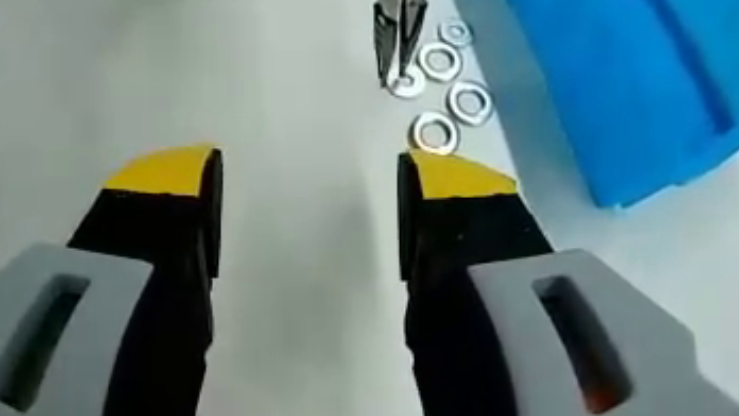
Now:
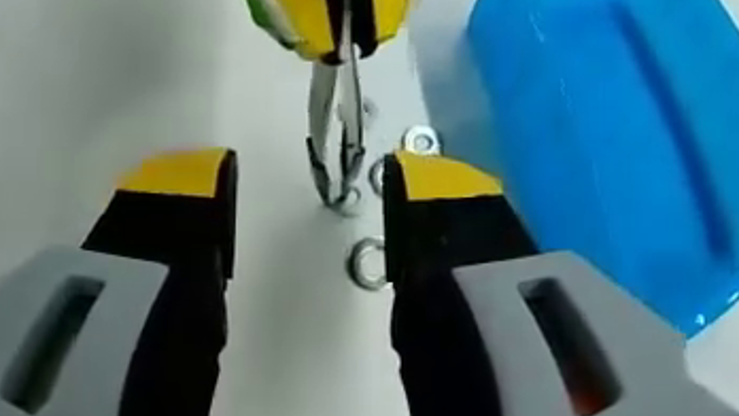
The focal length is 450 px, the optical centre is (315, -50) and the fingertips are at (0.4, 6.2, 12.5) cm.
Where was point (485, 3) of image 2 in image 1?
out of view
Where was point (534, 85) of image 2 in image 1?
out of view
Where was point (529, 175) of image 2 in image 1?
[548, 54]
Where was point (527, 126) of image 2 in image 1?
[543, 18]
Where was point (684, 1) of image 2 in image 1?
out of view
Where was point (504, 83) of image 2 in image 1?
out of view
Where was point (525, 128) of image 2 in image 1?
[541, 19]
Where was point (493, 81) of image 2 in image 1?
out of view
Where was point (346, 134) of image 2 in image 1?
out of view
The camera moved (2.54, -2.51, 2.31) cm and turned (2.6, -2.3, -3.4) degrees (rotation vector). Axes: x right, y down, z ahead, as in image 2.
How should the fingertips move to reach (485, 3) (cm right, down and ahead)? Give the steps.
In image 1: out of view, so can't triangulate
Depth by eye ≈ 17.9 cm
Right of the camera ≈ 7.2 cm
Down from the camera ≈ 2.2 cm
Offset = (right, down, depth) - fingertips = (7.2, 2.2, 17.9) - (0.4, 6.2, 12.5) = (6.8, -4.0, 5.4) cm
Between the fingers? no
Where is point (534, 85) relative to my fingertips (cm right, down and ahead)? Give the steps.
In image 1: out of view, so can't triangulate
Depth by eye ≈ 13.8 cm
Right of the camera ≈ 7.6 cm
Down from the camera ≈ 4.7 cm
Offset = (right, down, depth) - fingertips = (7.6, 4.7, 13.8) - (0.4, 6.2, 12.5) = (7.2, -1.5, 1.3) cm
Between the fingers? no
